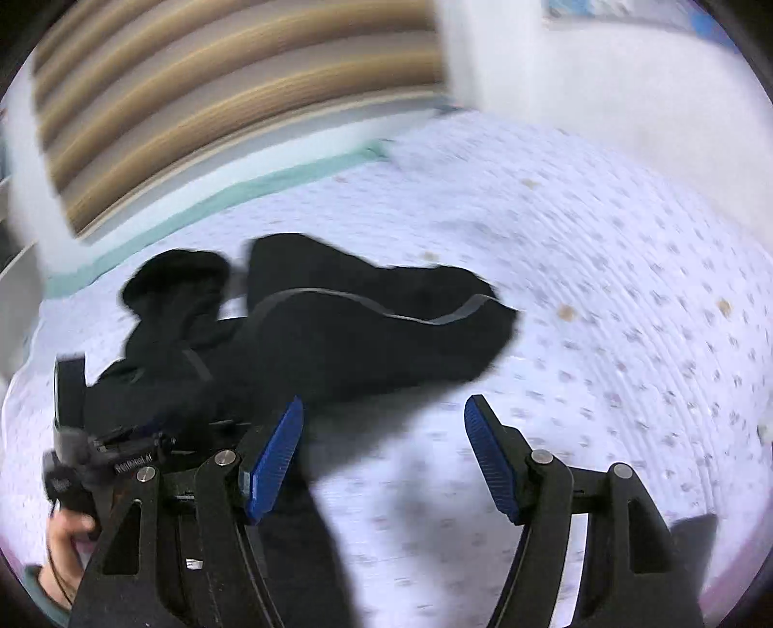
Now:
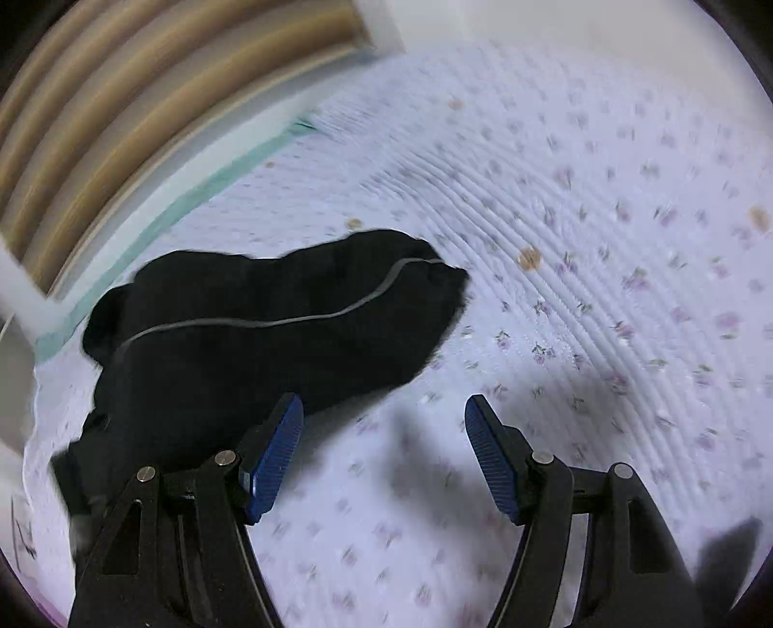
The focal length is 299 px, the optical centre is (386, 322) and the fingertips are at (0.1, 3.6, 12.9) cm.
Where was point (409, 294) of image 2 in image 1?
[477, 319]
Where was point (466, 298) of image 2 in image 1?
[516, 332]
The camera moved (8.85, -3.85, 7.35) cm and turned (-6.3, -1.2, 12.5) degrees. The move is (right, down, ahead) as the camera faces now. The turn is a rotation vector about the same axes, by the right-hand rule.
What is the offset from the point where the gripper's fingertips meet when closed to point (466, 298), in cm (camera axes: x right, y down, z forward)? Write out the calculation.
In image 1: (516, 332)
Lens distortion: too large to triangulate
Estimated depth ≈ 24.8 cm
Right of the camera ≈ 6.9 cm
Down from the camera ≈ -2.0 cm
Offset = (right, down, depth) - fingertips = (6.9, -2.0, 24.8) - (0.1, 3.6, 12.9) = (6.8, -5.6, 11.9) cm
Would the fingertips close on that exact spot? no
